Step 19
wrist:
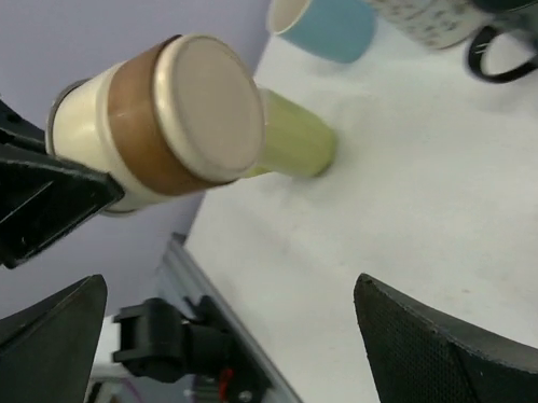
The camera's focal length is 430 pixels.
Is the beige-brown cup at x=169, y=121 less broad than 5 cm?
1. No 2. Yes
1. No
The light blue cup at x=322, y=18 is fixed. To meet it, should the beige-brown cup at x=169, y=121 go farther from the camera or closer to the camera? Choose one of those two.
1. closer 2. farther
2. farther
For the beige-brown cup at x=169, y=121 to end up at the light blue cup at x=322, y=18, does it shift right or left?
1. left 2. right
2. right
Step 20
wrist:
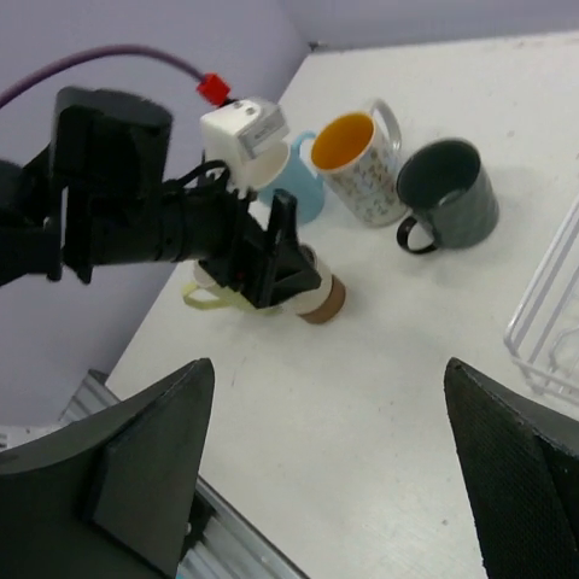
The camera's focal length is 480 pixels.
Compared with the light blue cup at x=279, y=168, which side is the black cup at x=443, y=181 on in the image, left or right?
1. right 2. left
1. right
